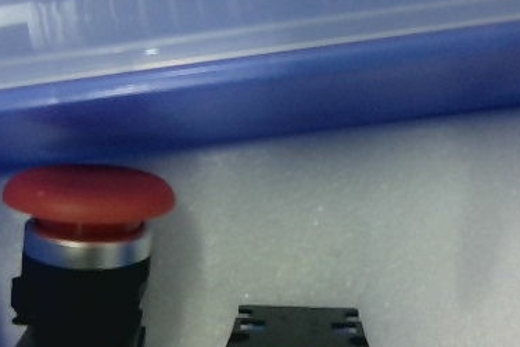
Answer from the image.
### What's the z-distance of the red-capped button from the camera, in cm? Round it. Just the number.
14

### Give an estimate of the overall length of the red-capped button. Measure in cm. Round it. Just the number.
4

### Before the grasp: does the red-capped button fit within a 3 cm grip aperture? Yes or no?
Yes

